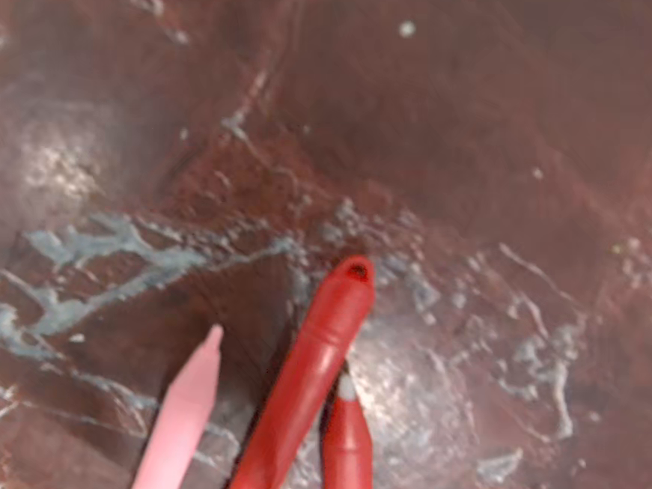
> How far does the spot at (538, 301) lie from the point of view of this shot?
[a] 6.3 centimeters
[b] 9.7 centimeters
b
> What's the distance from my viewpoint to the spot at (524, 81)?
[a] 8.2 centimeters
[b] 4.6 centimeters
a
> Distance from camera to the pink stylus seen at (171, 470): does it exceed 6 centimeters?
[a] Yes
[b] No
a
> Kindly provide the distance between the pink stylus seen at (171, 470) and the red stylus seen at (279, 448).
2.3 centimeters.
> Say the depth of the red stylus seen at (279, 448).
[a] 6.2 centimeters
[b] 9.8 centimeters
b
> How far does the spot at (641, 434) lie from the point of view of this shot?
[a] 5.1 centimeters
[b] 11.3 centimeters
b
> Tell me how far into the scene the spot at (352, 366) sits, measured from the camera.
[a] 9.7 centimeters
[b] 14.5 centimeters
a
